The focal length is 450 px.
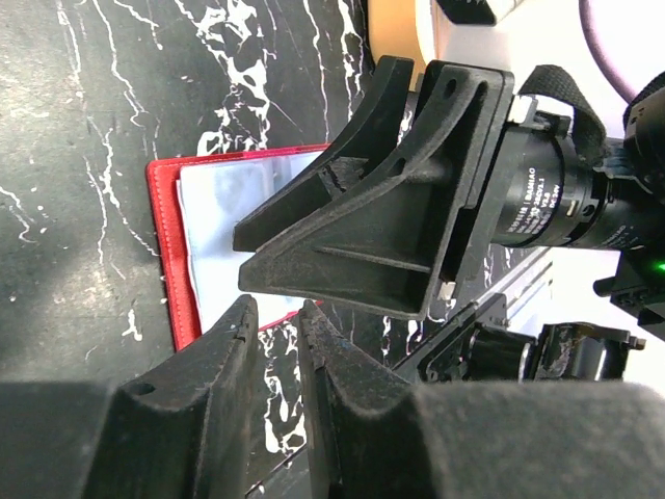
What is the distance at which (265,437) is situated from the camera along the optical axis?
0.280 metres

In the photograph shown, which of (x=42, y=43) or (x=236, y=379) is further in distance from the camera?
(x=42, y=43)

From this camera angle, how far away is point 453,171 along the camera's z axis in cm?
17.6

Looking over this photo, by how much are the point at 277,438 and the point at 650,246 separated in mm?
234

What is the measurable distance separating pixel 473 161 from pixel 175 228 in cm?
13.8

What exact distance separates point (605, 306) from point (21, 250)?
0.736 meters

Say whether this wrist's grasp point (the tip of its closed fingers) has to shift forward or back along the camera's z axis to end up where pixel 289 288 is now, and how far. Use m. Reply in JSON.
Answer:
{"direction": "forward", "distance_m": 0.046}

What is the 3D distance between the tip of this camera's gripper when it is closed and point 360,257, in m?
0.054

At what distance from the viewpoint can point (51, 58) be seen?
0.553ft

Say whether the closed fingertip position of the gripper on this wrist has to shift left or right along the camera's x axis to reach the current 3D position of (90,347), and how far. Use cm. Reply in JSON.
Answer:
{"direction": "left", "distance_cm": 8.9}

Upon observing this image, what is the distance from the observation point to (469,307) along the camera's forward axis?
0.508 meters

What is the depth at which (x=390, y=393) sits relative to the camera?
7.3cm

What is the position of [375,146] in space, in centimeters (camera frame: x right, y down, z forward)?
(2.0, -5.0, 22.0)

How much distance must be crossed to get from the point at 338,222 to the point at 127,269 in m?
0.101

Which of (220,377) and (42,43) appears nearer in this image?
(220,377)

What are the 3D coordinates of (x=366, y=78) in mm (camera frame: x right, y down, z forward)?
(24, -124, 332)

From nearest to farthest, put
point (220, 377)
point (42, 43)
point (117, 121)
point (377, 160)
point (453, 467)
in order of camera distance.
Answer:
point (453, 467)
point (220, 377)
point (42, 43)
point (117, 121)
point (377, 160)

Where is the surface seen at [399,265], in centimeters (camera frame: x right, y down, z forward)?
(2.7, 0.7, 19.1)

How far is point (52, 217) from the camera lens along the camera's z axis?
17.3 centimetres

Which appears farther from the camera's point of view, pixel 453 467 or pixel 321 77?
pixel 321 77

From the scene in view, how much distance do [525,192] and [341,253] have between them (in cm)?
8.2

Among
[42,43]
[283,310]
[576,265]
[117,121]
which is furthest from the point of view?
[576,265]

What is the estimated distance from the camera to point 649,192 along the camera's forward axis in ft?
0.675

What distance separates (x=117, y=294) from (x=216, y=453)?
0.503 ft

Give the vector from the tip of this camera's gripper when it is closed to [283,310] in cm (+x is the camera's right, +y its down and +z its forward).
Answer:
(-1.2, 1.8, 12.7)

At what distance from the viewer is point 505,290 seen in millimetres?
586

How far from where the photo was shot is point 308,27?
282mm
